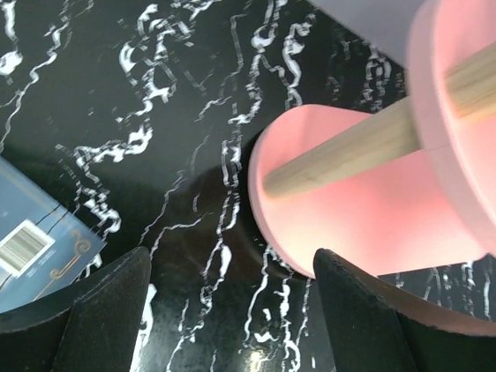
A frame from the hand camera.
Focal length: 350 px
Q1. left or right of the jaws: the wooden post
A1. right

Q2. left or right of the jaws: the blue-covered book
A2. left

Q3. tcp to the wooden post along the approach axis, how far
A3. 5.7 cm

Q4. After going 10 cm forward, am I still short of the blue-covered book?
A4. no

